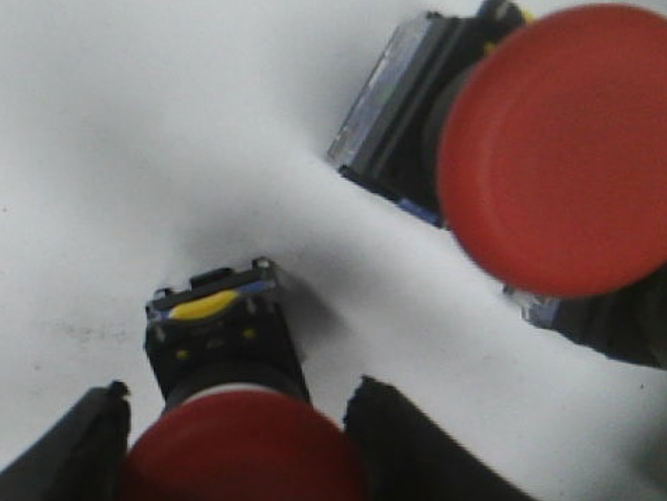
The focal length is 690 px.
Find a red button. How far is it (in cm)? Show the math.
Pixel: (562, 168)
Opposite edges: (561, 11), (561, 295)
Span in the image = 295 - 11 = 284 px
Physical span ~ 3.7 cm
Depth = focal length * physical span / span in the image = 690 * 3.7 / 284 = 9.0 cm
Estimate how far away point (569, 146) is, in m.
0.090
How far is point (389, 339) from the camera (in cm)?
17.9
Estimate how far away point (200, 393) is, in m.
0.106
